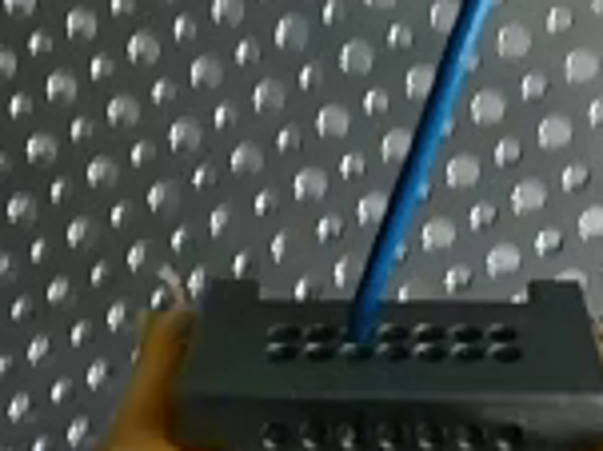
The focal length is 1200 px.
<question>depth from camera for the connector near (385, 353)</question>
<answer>12.5 centimetres from the camera.</answer>
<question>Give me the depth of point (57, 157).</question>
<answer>Approximately 36.4 centimetres.</answer>
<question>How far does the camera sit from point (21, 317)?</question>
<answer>Around 37.7 centimetres.</answer>
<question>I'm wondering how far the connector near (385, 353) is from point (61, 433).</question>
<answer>Approximately 27.3 centimetres.</answer>
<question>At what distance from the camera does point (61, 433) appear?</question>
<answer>Around 38.0 centimetres.</answer>
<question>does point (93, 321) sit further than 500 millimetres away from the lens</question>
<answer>No</answer>
